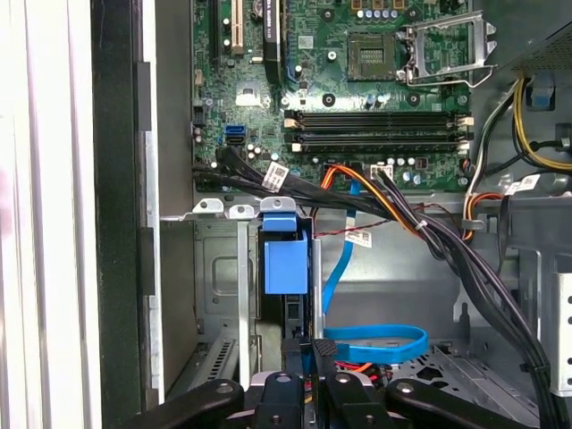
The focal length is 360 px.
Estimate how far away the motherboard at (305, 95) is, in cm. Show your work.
True size ~ 24.7 cm
Edges: (193, 95), (469, 95)
Apparent size = 469 - 193 = 276 px
Distance = focal length * true size / apparent size = 360 * 24.7 / 276 = 32.2 cm
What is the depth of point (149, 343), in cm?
16.7
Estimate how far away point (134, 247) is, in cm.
15.9
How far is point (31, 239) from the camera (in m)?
0.34
